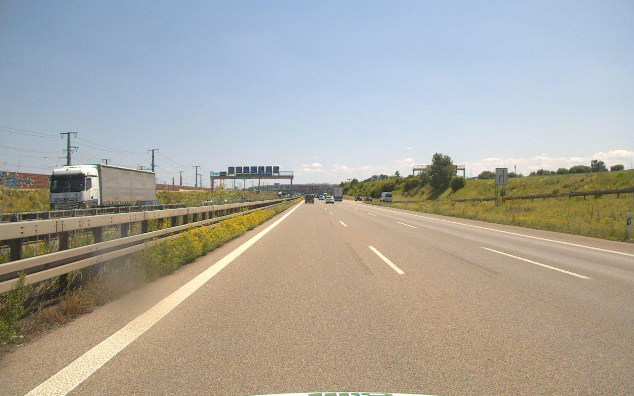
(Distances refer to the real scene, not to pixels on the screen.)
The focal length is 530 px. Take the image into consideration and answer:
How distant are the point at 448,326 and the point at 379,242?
11713mm

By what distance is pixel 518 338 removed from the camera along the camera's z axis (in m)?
5.77

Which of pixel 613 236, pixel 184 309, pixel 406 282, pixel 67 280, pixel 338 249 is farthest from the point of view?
pixel 613 236

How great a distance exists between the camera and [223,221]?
18.8 meters

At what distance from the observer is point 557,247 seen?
1694 centimetres

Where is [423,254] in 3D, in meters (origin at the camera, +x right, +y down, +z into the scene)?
(2.73, 1.54, 14.32)

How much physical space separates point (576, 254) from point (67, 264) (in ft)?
43.1

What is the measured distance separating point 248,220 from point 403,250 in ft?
28.9

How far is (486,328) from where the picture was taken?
6237 millimetres

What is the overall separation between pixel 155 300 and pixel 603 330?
19.2ft

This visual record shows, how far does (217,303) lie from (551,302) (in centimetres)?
486

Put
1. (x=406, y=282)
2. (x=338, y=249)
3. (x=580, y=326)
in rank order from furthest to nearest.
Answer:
(x=338, y=249) → (x=406, y=282) → (x=580, y=326)

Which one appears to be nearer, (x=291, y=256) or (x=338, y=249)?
(x=291, y=256)

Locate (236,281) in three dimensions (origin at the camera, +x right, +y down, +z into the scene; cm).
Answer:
(-152, 147, 946)

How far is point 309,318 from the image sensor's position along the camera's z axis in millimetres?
6658

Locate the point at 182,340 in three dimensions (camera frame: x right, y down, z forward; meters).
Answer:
(-1.48, 1.47, 5.64)

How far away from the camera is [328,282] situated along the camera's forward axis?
955 centimetres

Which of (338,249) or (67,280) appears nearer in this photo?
(67,280)

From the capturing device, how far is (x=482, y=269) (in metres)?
11.6

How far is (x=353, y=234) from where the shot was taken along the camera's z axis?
70.7ft

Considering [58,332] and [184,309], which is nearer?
[58,332]

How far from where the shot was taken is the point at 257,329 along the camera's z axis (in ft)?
20.3

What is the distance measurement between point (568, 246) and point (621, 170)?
5175cm
